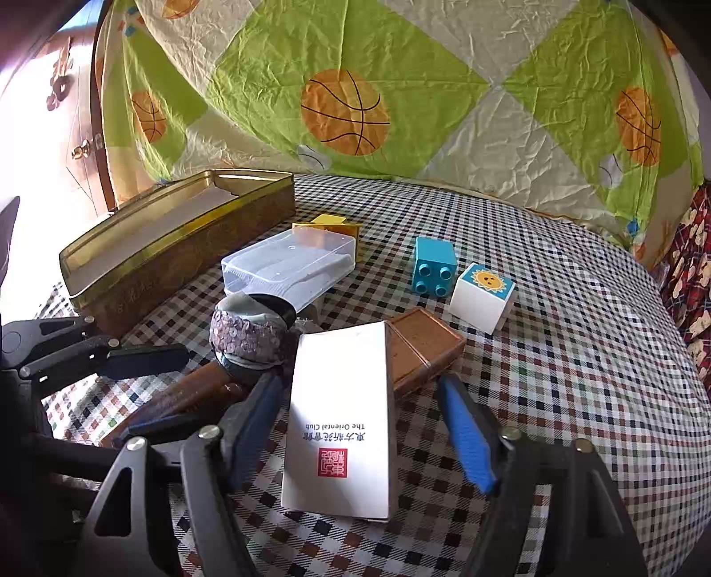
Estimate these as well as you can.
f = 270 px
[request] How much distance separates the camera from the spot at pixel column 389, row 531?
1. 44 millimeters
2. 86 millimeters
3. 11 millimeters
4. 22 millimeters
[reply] 2
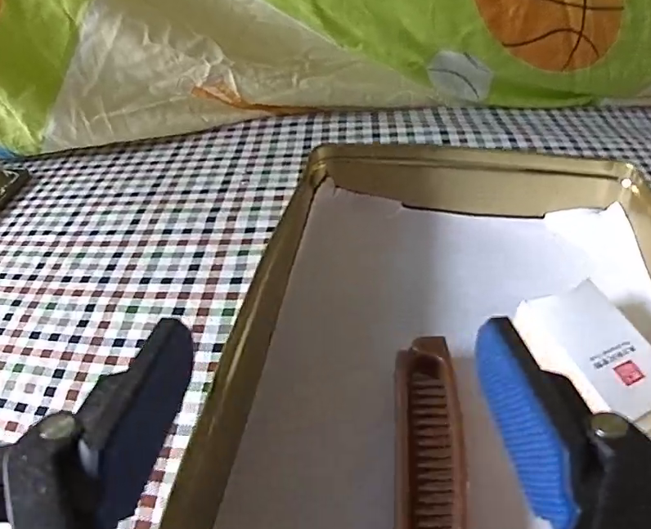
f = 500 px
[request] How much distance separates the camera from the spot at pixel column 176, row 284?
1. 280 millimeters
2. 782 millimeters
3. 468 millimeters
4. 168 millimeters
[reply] 1
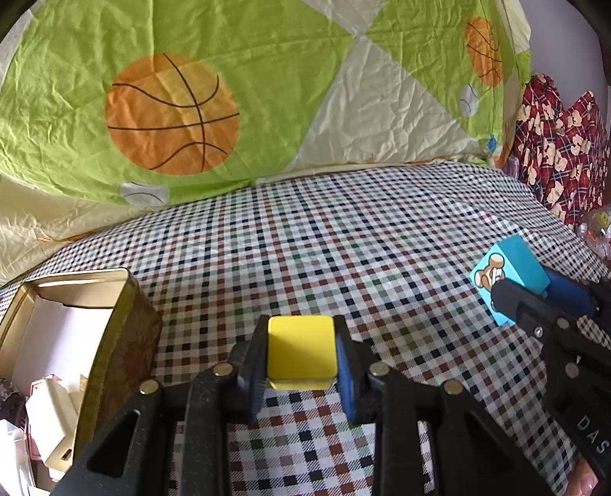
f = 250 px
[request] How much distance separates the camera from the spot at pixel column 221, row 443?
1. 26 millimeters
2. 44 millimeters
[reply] 2
